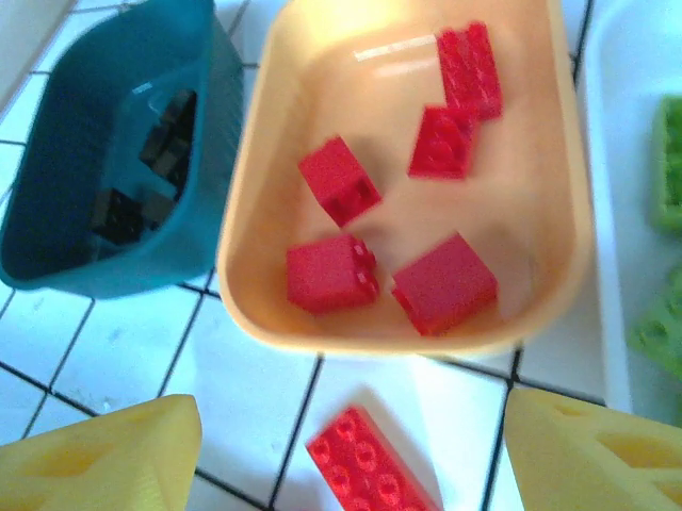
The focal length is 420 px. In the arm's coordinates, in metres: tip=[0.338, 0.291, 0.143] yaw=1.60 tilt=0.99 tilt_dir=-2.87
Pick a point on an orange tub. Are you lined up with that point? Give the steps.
Orange tub: pixel (268, 213)
Where the gripper would land if lowered vertically: (442, 447)
Error right in the image ≈ -0.079 m
Error up in the image ≈ 0.126 m
Image right, in the arm's axes = (cos(yaw), sin(yaw)) = (cos(1.60), sin(1.60)) = (-0.029, 1.000)
Image up, in the arm's axes = (-sin(yaw), cos(yaw)) = (-1.000, -0.029)
Move = error right × image right + error up × image up = -0.079 × (-0.029, 1.000) + 0.126 × (-1.000, -0.029) = (-0.124, -0.083) m
New position = tip + move = (0.338, 0.291) + (-0.124, -0.083) = (0.214, 0.208) m
Length of the move = √((-0.124)² + (-0.083)²) = 0.149 m
Lined up (within 0.02 m)? 0.149 ≥ 0.02, so no
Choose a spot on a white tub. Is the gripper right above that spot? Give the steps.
White tub: pixel (623, 213)
Where the gripper would land if lowered vertically: (442, 447)
Error right in the image ≈ 0.103 m
Error up in the image ≈ 0.102 m
Image right, in the arm's axes = (cos(yaw), sin(yaw)) = (cos(1.60), sin(1.60)) = (-0.029, 1.000)
Image up, in the arm's axes = (-sin(yaw), cos(yaw)) = (-1.000, -0.029)
Move = error right × image right + error up × image up = 0.103 × (-0.029, 1.000) + 0.102 × (-1.000, -0.029) = (-0.105, 0.100) m
New position = tip + move = (0.338, 0.291) + (-0.105, 0.100) = (0.233, 0.391) m
Length of the move = √((-0.105)² + 0.100²) = 0.145 m
Lined up (within 0.02 m)? 0.145 ≥ 0.02, so no
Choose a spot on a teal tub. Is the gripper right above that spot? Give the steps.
Teal tub: pixel (214, 106)
Where the gripper would land if lowered vertically: (442, 447)
Error right in the image ≈ -0.110 m
Error up in the image ≈ 0.202 m
Image right, in the arm's axes = (cos(yaw), sin(yaw)) = (cos(1.60), sin(1.60)) = (-0.029, 1.000)
Image up, in the arm's axes = (-sin(yaw), cos(yaw)) = (-1.000, -0.029)
Move = error right × image right + error up × image up = -0.110 × (-0.029, 1.000) + 0.202 × (-1.000, -0.029) = (-0.199, -0.116) m
New position = tip + move = (0.338, 0.291) + (-0.199, -0.116) = (0.139, 0.175) m
Length of the move = √((-0.199)² + (-0.116)²) = 0.230 m
Lined up (within 0.02 m)? 0.230 ≥ 0.02, so no
